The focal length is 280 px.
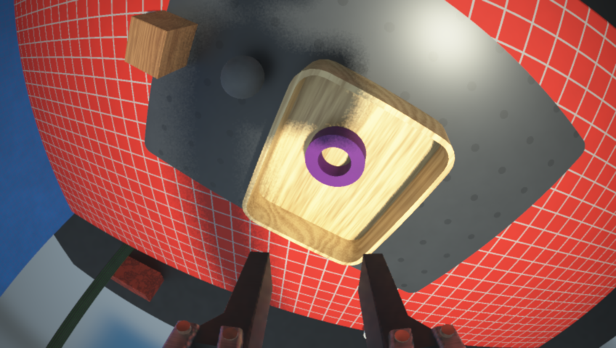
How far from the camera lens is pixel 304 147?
0.925ft

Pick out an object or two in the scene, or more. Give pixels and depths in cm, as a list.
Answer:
- block (159, 42): 20.2 cm
- tray (382, 183): 28.3 cm

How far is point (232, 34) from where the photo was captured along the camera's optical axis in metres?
0.234

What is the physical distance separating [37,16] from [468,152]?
2.198 feet

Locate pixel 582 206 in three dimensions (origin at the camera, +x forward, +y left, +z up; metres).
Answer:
(0.228, -0.344, -0.041)

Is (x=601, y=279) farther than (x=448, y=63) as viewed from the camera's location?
Yes

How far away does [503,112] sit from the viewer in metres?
0.209

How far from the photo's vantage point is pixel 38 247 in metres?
0.461

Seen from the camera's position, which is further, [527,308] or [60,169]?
[60,169]

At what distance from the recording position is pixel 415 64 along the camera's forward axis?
0.212 meters

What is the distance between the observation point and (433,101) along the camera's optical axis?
225 millimetres

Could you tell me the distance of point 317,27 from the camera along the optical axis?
214 mm

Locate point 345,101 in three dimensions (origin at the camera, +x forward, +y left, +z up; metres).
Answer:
(0.244, -0.034, 0.066)

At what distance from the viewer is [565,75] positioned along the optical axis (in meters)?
0.168

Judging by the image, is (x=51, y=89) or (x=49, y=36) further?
(x=51, y=89)

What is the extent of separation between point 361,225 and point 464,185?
0.421 ft

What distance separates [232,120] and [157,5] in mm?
157

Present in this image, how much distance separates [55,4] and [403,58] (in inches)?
19.46
